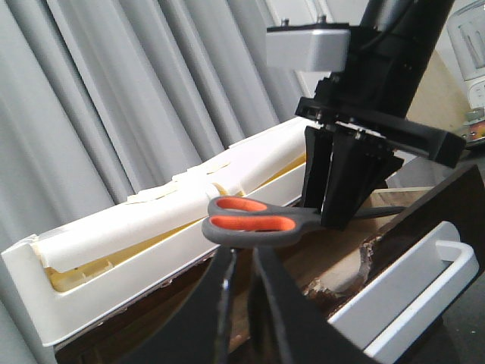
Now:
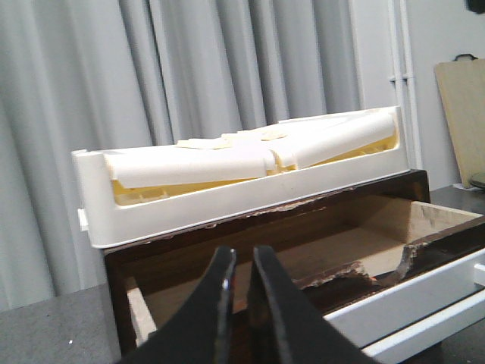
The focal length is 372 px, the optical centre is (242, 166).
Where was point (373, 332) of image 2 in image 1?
hidden
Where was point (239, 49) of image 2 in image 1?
[176, 87]
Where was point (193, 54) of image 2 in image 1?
[132, 104]
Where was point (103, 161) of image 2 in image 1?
[31, 250]
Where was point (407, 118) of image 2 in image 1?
hidden
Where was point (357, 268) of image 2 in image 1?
[315, 287]
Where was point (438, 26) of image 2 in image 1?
[359, 14]
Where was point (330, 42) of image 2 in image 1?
[263, 56]
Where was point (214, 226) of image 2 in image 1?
[169, 282]
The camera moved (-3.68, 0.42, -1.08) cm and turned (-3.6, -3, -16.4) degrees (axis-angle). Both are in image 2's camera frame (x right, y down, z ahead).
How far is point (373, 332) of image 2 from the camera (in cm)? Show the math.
In image 1: hidden, so can't triangulate
Depth ≈ 23.5 cm
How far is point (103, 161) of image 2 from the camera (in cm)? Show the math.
In image 1: (31, 250)
Lens distortion: small
Without the rotation = (31, 250) rotated by (3.6, 3, 16.4) degrees = (46, 166)
Shift in x = 46 − 103 = -57 px
Pixels from centre = 46 − 242 = -196 px
Depth = (focal length × move right − pixels from centre × move ahead) / shift = (372 × (-3.68) − (-196) × (-1.08)) / (-57) = (-1368.96 − 211.68) / (-57) = -1580.64 / (-57) = 27.7 cm
